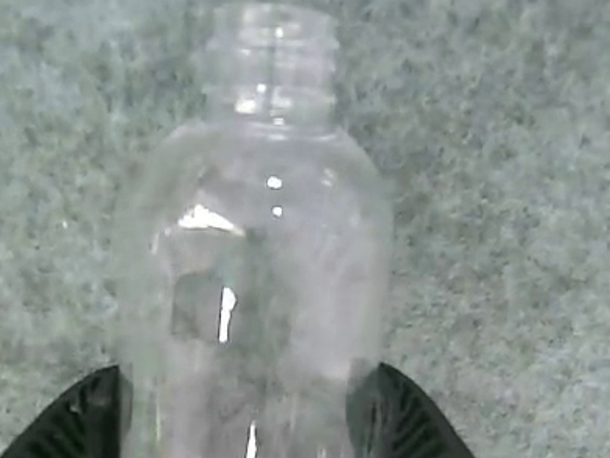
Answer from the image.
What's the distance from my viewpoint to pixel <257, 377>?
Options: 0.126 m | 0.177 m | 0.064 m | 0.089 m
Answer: 0.126 m
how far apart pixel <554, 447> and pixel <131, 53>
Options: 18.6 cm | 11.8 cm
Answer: 11.8 cm
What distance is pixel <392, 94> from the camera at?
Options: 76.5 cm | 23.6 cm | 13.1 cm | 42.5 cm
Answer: 13.1 cm
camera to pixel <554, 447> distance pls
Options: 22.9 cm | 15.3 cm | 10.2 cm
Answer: 15.3 cm
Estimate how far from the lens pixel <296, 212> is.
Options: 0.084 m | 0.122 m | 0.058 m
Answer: 0.122 m
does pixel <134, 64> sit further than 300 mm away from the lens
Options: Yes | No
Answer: No
